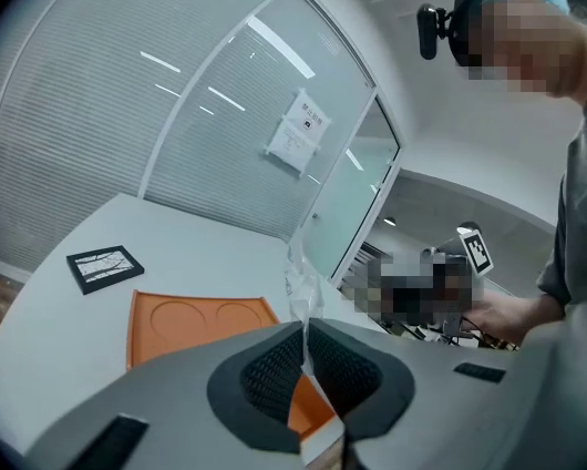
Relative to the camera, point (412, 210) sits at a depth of 4375 millimetres.
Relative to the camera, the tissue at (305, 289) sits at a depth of 118 millimetres.
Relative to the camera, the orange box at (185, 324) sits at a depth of 211 millimetres.
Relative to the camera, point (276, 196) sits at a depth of 1123 millimetres.
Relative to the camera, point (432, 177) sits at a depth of 1616 millimetres.
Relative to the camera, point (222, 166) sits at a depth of 853 millimetres.
